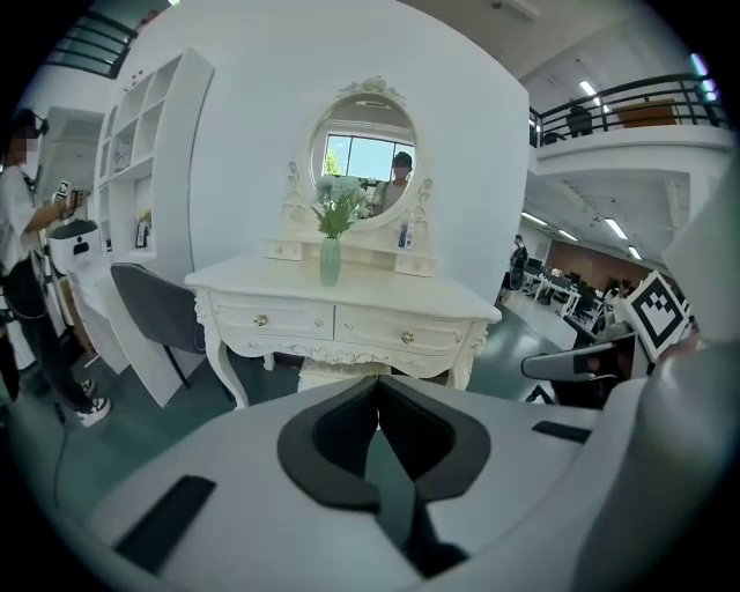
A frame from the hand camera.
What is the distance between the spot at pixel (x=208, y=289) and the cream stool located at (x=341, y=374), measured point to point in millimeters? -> 522 mm
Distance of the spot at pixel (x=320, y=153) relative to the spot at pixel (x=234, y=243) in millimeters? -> 608 mm
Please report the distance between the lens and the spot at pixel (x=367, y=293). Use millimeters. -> 468 mm
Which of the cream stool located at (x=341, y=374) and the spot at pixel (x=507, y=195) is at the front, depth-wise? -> the cream stool located at (x=341, y=374)
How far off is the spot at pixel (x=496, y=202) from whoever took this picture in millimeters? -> 733 mm
